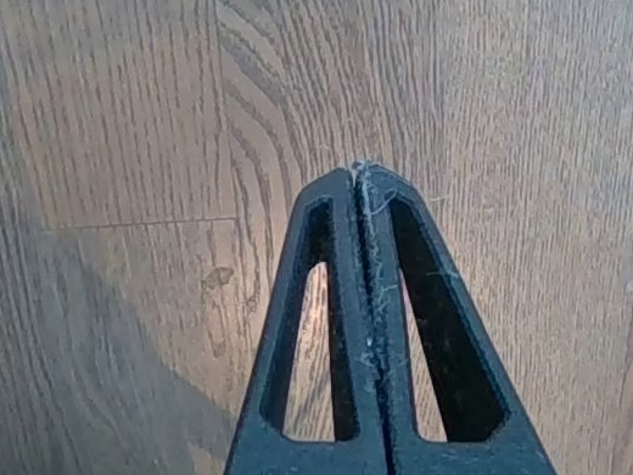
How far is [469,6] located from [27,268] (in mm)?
310

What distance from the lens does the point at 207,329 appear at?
0.509m

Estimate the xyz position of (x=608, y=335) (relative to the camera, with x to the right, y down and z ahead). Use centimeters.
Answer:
(18.6, 6.3, 50.9)

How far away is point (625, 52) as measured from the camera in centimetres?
43.6

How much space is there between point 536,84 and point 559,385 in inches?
8.06

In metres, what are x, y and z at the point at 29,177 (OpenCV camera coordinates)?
(-0.174, -0.036, 0.466)

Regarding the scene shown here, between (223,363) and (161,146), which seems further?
(223,363)

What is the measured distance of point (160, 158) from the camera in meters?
0.461

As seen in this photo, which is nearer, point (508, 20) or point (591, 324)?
point (508, 20)

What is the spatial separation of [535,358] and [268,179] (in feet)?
0.692

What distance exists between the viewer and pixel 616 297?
1.636ft

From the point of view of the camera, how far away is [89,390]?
528 mm

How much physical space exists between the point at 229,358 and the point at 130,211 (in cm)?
12.0

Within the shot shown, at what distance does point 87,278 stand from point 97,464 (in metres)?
0.149

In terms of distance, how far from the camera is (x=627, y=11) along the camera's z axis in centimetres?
42.8

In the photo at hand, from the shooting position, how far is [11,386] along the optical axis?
20.76 inches

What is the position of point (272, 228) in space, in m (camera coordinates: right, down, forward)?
(-0.028, -0.005, 0.480)

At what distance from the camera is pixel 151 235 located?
482 millimetres

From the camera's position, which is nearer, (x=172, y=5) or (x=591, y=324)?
(x=172, y=5)

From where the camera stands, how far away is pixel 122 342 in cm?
51.3

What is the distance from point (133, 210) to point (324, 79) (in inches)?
5.54
